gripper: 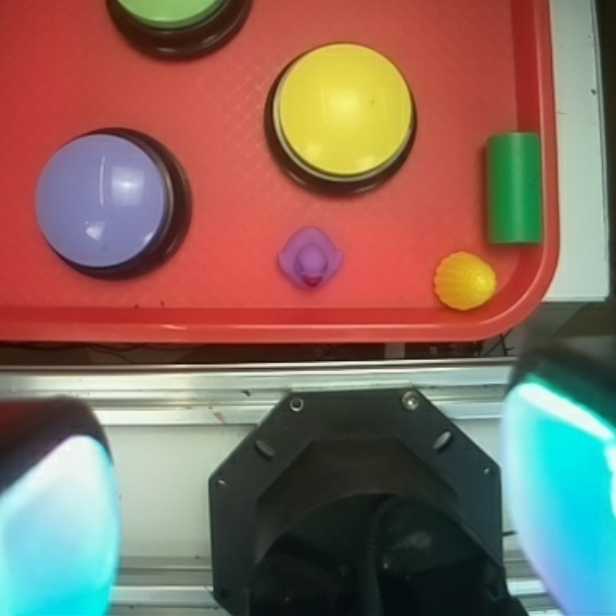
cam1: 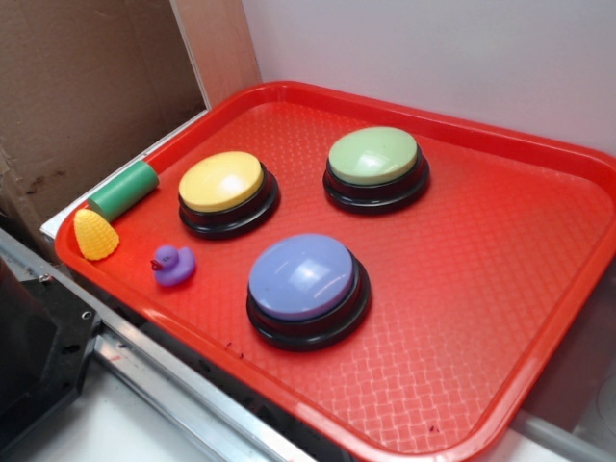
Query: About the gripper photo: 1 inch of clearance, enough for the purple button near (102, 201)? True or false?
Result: false
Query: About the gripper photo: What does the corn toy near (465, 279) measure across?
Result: 1.4 inches, roughly.
